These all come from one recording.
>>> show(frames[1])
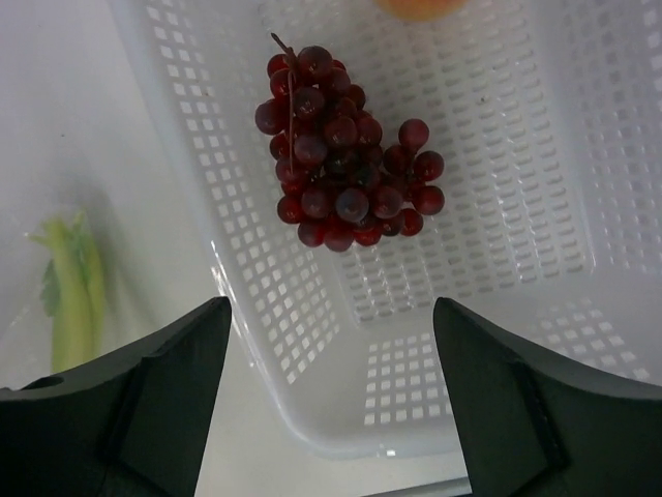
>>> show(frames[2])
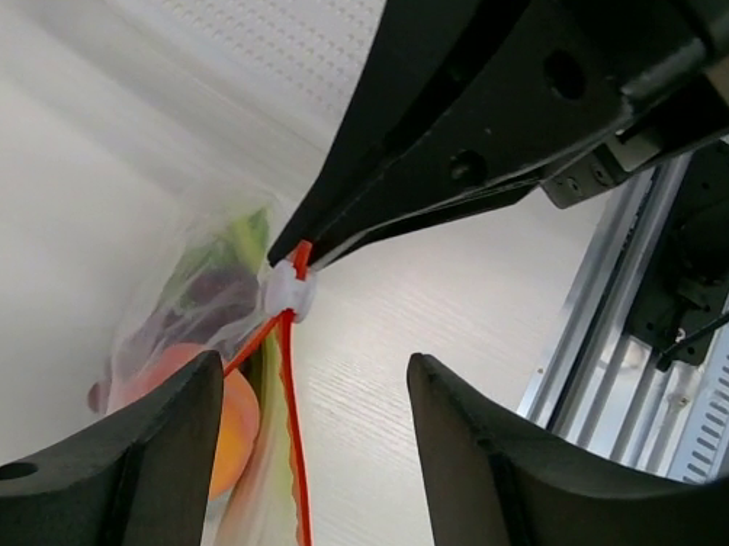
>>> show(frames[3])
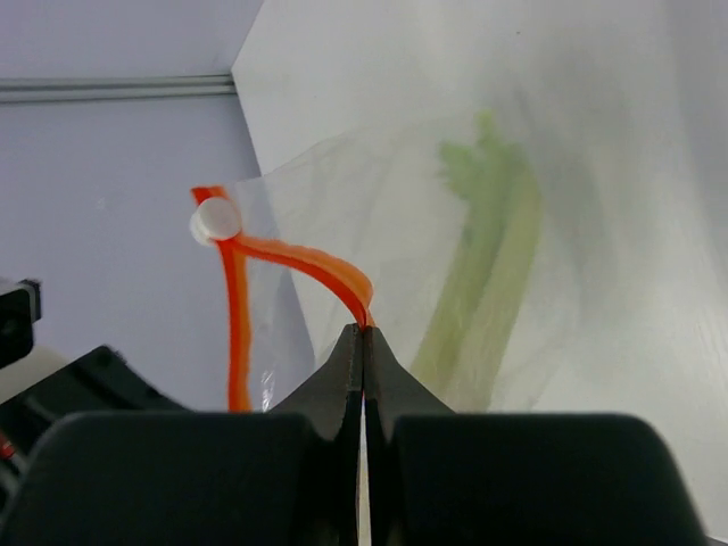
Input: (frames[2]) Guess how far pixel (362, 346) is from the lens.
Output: The estimated depth of pixel (362, 346) from the camera is 424 millimetres.
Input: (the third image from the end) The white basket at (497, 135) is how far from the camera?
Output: In camera coordinates, the white basket at (497, 135) has a depth of 280 millimetres.
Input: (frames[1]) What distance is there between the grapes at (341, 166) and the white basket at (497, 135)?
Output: A string stretched from the grapes at (341, 166) to the white basket at (497, 135) would measure 115 millimetres.
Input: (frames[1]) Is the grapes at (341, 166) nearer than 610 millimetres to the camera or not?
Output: Yes
